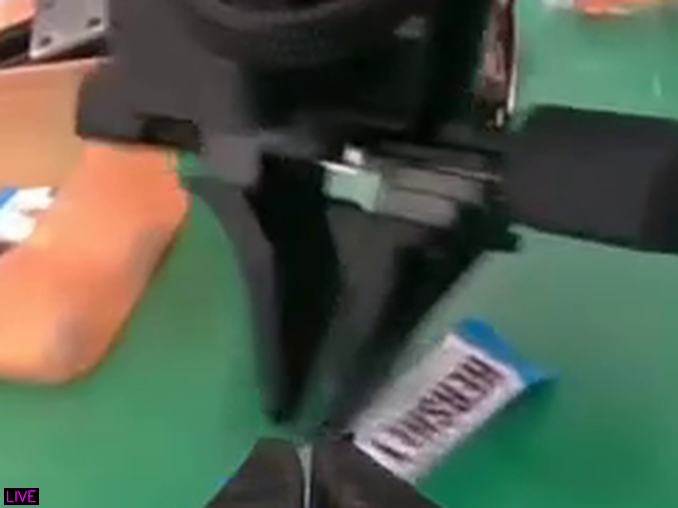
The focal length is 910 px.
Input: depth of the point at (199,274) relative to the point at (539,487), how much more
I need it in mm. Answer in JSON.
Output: {"value_mm": 104}
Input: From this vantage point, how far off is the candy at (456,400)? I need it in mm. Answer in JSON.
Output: {"value_mm": 264}
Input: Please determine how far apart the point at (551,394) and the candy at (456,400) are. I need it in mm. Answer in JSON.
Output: {"value_mm": 28}
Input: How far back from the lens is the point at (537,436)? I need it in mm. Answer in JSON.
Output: {"value_mm": 259}
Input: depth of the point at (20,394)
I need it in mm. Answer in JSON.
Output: {"value_mm": 325}
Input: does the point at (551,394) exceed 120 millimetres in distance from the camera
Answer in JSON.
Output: {"value": true}
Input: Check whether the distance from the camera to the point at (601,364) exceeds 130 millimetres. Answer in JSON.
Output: {"value": true}
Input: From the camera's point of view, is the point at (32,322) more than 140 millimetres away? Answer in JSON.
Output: {"value": true}
